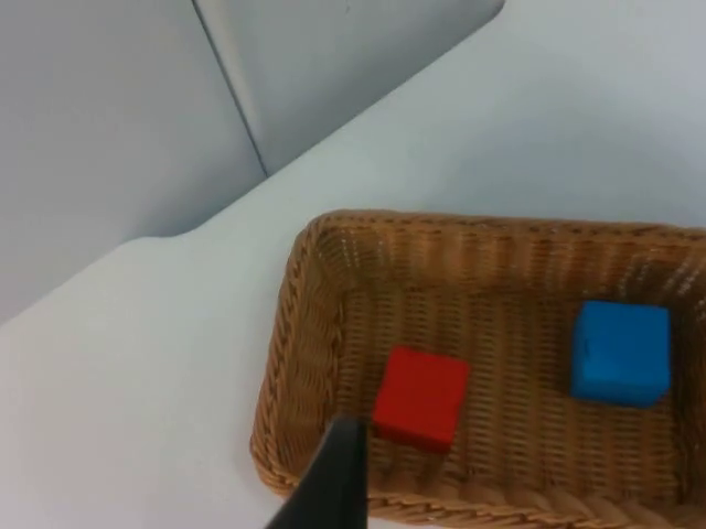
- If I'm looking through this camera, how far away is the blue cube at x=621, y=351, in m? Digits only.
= 0.405
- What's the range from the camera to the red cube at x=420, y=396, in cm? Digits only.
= 40.8
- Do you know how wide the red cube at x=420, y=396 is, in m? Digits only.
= 0.049
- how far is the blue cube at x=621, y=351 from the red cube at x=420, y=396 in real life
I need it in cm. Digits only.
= 12.2
